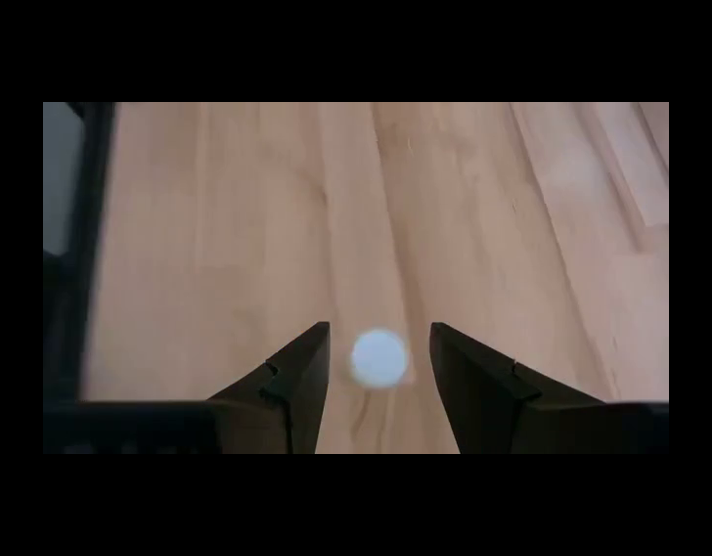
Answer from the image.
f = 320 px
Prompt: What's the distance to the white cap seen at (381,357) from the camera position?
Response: 14.9 cm

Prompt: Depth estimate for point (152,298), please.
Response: 20.5 cm

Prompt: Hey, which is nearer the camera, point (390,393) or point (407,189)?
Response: Point (390,393)

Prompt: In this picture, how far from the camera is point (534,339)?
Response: 23.3 cm

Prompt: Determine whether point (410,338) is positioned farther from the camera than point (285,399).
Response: Yep

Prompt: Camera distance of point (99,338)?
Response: 19.2 cm

